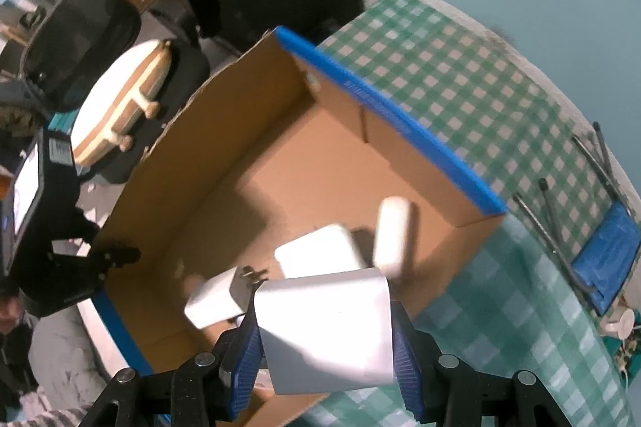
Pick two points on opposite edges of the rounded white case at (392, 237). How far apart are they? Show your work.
True span ≈ 2.9 cm
Endpoints: (374, 235), (408, 239)
Span in pixels = sqrt((408 - 374)^2 + (239 - 235)^2) = 34 px
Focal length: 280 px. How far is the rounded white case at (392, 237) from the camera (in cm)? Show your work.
Depth = focal length * true span / span in pixels = 280 * 2.9 / 34 = 23.9 cm
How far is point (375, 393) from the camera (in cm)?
25.7
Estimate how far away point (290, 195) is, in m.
0.282
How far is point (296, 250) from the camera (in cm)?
21.9
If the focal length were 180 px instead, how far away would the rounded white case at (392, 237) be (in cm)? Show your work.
Depth = focal length * true span / span in pixels = 180 * 2.9 / 34 = 15.4 cm
